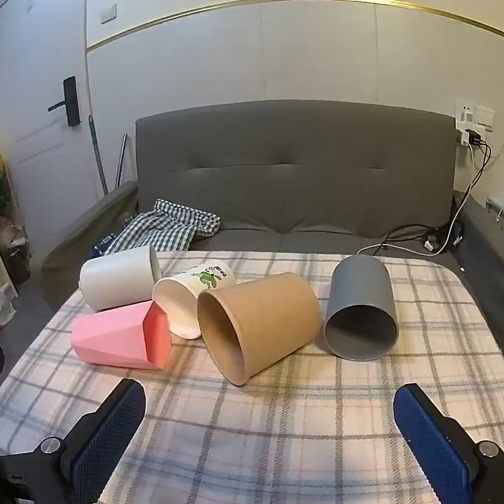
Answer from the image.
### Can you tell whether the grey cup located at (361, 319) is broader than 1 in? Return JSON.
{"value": true}

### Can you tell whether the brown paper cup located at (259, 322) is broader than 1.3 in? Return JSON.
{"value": true}

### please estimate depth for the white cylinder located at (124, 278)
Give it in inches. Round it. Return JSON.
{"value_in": 13}

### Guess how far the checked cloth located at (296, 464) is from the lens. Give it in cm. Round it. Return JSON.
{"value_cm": 20}

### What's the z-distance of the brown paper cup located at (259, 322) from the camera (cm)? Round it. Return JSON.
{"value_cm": 23}

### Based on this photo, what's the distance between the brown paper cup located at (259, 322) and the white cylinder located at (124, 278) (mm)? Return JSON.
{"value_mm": 203}

